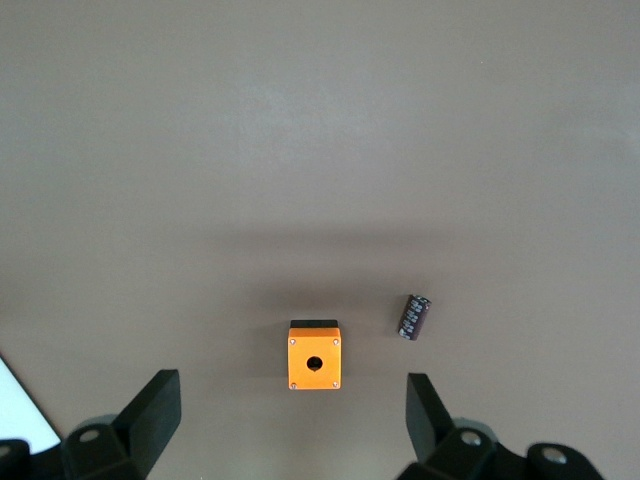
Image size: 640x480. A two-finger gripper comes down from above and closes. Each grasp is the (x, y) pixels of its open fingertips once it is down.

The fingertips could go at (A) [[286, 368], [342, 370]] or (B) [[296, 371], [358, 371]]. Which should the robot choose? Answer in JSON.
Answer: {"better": "A", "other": "finger_hits_object"}

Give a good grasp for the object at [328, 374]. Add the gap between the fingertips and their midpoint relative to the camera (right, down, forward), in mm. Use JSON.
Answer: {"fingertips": [[283, 353], [345, 351]], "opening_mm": 90, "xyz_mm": [-12, 160, 557]}

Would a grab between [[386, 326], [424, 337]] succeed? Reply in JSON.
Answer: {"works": true}

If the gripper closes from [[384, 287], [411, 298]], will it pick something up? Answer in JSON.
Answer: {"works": false, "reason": "finger_hits_object"}

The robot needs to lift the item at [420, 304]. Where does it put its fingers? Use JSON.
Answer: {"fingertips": [[405, 294], [423, 330]]}

